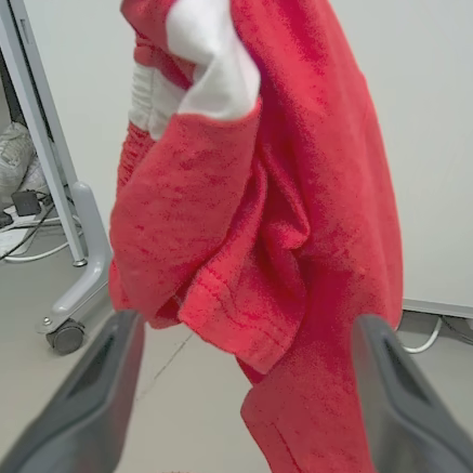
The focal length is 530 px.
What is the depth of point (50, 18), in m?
0.76
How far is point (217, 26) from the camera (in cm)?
11.9
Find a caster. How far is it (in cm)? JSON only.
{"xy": [67, 339], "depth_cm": 90.8}
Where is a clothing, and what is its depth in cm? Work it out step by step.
Position in the image: (254, 211)
Endpoints: (113, 244), (398, 231)
Apparent size = sqrt((398 - 113)^2 + (244 - 231)^2) = 285 px
Real size: about 9.0 cm
Distance from the camera = focal length * real size / apparent size = 530 * 9.0 / 285 = 16.7 cm
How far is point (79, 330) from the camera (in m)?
0.91
